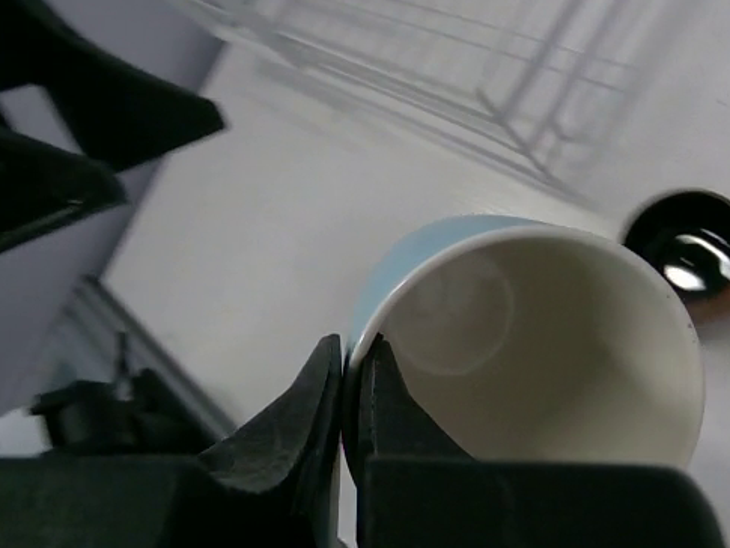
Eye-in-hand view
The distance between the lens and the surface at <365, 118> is 21.8 inches.
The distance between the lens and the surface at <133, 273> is 26.8 inches.
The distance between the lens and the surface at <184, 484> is 1.4 inches.
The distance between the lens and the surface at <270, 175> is 23.7 inches.
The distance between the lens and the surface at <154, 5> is 27.4 inches.
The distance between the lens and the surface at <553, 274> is 7.0 inches.
